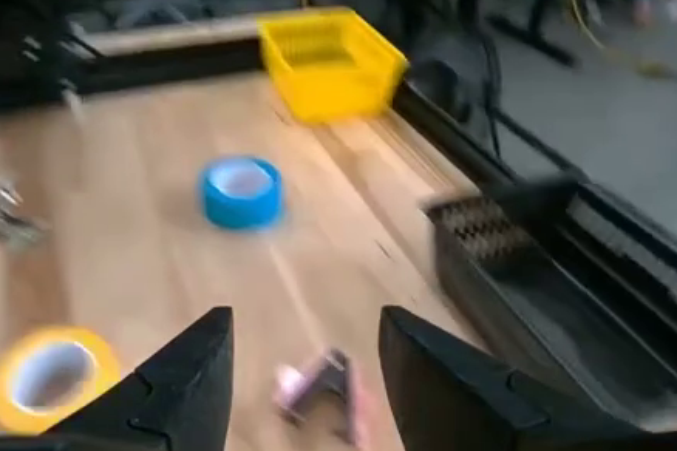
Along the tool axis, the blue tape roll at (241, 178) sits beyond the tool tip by 28.2 cm.
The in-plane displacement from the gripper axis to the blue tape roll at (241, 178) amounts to 3.0 cm left and 3.6 cm down.
